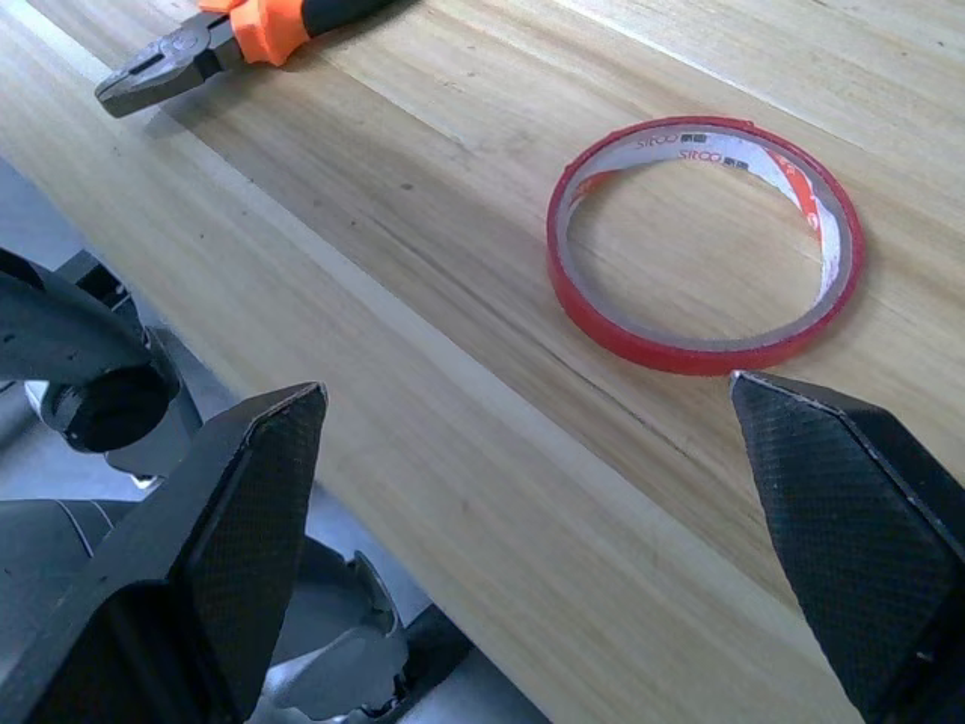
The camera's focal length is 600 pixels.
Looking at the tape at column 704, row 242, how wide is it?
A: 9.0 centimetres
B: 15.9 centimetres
A
